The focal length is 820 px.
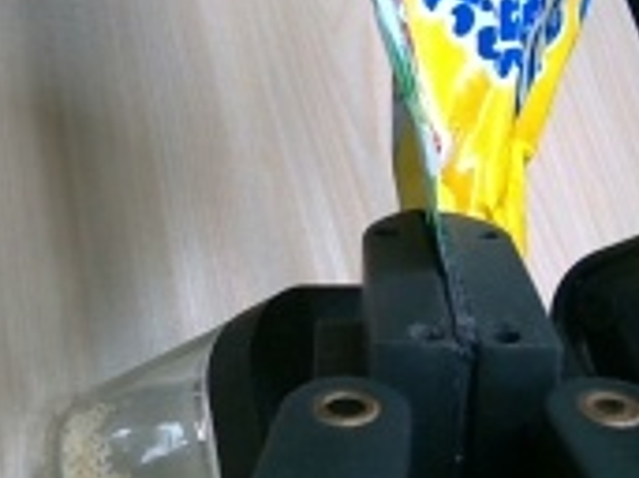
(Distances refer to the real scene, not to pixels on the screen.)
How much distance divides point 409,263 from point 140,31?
0.195 metres

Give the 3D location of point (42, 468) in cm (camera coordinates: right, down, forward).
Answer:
(-6.4, 5.4, 19.3)

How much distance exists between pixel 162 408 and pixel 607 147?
394 millimetres

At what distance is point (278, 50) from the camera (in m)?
0.308

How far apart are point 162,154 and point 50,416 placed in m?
0.088

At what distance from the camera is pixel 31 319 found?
0.671ft

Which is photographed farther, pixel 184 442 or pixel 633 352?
pixel 633 352

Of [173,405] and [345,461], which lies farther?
[173,405]

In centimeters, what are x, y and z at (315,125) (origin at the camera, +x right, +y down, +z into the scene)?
(-0.1, -4.3, 30.6)

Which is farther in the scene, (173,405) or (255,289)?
(255,289)

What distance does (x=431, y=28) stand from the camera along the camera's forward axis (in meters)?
0.122

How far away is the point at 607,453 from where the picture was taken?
0.213 ft

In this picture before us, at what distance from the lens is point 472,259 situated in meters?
0.095

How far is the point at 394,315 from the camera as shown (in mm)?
83

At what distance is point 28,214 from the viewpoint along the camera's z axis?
0.214 meters

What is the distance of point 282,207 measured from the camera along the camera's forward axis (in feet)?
0.911

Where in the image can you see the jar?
[128, 442]

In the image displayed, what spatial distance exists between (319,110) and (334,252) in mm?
59
